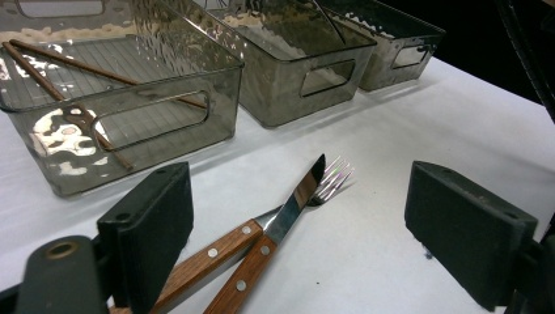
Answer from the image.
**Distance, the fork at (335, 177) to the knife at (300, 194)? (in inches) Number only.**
2.0

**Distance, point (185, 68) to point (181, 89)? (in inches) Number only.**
5.0

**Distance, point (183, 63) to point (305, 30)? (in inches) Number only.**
7.7

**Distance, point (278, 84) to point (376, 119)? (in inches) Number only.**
6.0

